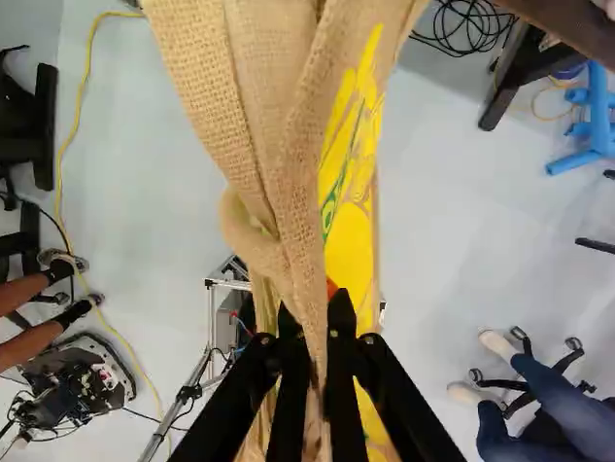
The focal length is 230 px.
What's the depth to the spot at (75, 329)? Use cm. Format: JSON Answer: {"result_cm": 144.9}
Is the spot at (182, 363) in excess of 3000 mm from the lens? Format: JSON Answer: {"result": false}
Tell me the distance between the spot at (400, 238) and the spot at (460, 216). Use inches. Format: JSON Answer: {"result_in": 12.1}
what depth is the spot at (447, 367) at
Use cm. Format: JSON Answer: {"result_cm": 138.8}
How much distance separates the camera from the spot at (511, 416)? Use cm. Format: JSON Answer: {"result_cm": 134.4}
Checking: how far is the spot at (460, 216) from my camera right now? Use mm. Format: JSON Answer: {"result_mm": 1143}
